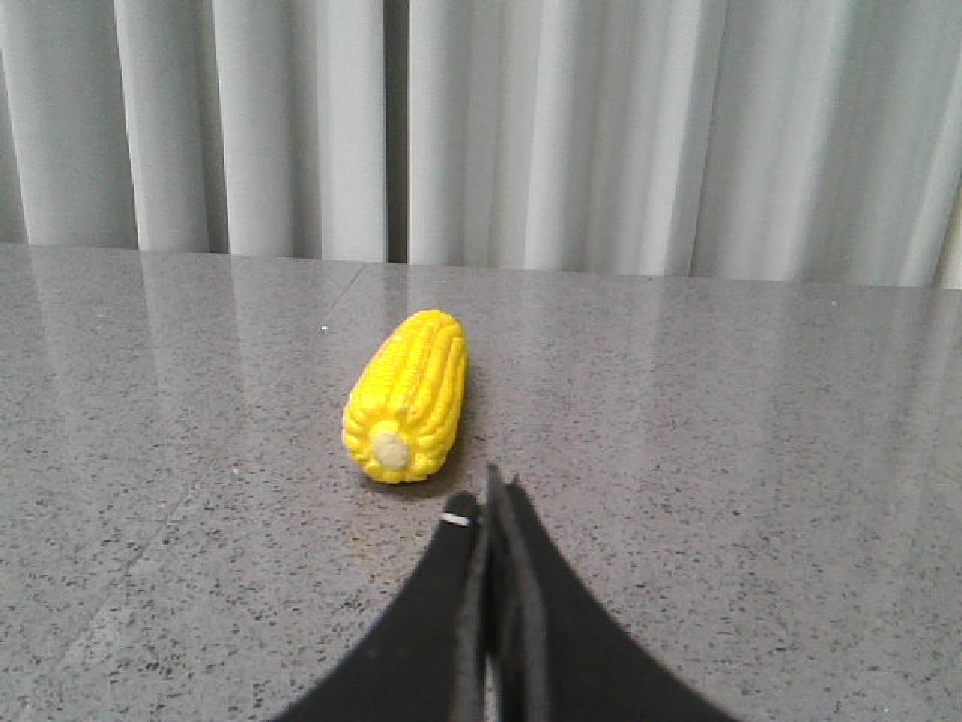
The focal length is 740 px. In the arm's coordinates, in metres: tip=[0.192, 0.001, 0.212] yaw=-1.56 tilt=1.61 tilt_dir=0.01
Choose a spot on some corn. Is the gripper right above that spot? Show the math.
Corn: at (405, 400)
Going straight down, the gripper lands: below the image
Error right in the image: about -0.035 m
Error up in the image: about 0.185 m
Image right, in the arm's axes = (cos(yaw), sin(yaw)) = (cos(-1.56), sin(-1.56)) = (0.011, -1.000)
Image up, in the arm's axes = (-sin(yaw), cos(yaw)) = (1.000, 0.011)
Move = error right * image right + error up * image up = -0.035 * (0.011, -1.000) + 0.185 * (1.000, 0.011) = (0.185, 0.037) m
New position = tip + move = (0.192, 0.001) + (0.185, 0.037) = (0.377, 0.038) m
Length of the move = sqrt(0.185^2 + 0.037^2) = 0.189 m
Lined up (within 0.02 m)? 0.189 >= 0.02, so no
